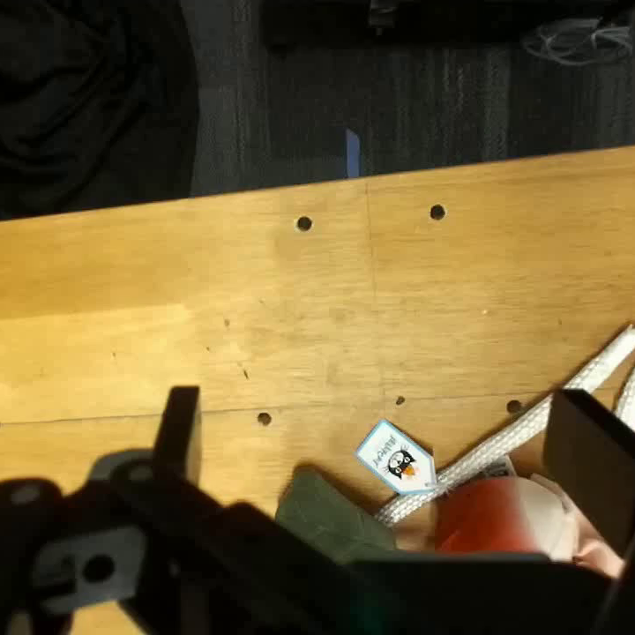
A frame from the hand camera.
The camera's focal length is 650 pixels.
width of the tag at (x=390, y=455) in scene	0.032 m.
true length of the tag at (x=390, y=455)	0.052 m.
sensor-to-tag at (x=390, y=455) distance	0.421 m.
